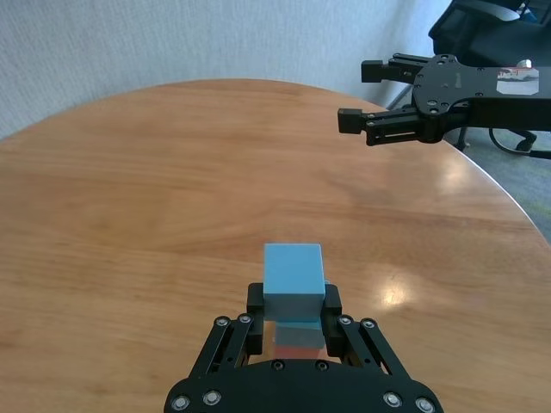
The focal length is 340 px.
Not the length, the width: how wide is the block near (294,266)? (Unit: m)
0.029

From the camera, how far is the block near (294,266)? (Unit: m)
0.173

